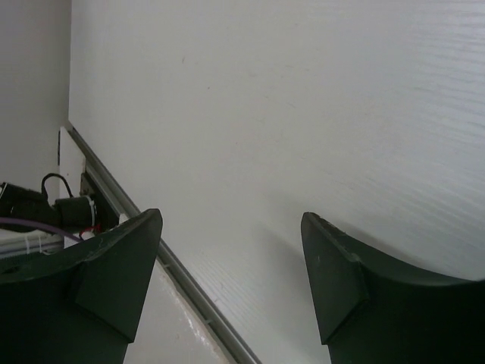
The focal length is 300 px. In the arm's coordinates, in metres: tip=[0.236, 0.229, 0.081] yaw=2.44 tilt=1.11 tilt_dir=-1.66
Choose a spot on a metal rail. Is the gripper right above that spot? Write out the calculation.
Metal rail: at (181, 277)
Going straight down, the gripper lands at: (311, 208)
Gap right in the picture ≈ -0.176 m
Gap up in the picture ≈ -0.099 m
Picture right, in the arm's axes = (cos(yaw), sin(yaw)) = (cos(2.44), sin(2.44)) = (-0.764, 0.645)
Picture up, in the arm's axes = (-sin(yaw), cos(yaw)) = (-0.645, -0.764)
Move = gap right × picture right + gap up × picture up = -0.176 × (-0.764, 0.645) + (-0.099) × (-0.645, -0.764) = (0.198, -0.038) m
Goal = tip + move = (0.236, 0.229) + (0.198, -0.038) = (0.434, 0.191) m
Distance to move = √(0.198² + (-0.038)²) = 0.202 m
Lined up (within 0.02 m)? 0.202 ≥ 0.02, so no
